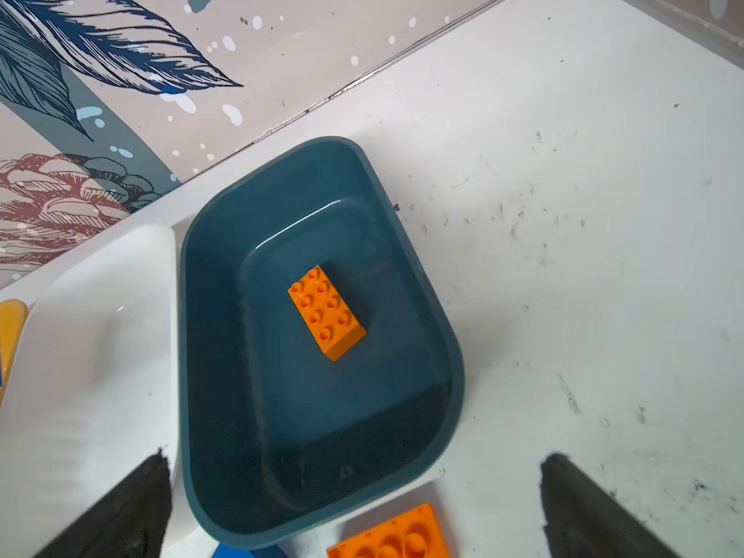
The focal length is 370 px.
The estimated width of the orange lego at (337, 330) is 1.2 in.
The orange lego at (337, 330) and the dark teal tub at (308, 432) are 2.6 in apart.
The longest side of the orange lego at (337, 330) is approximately 2.5 in.
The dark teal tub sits 10.0 in from the camera.
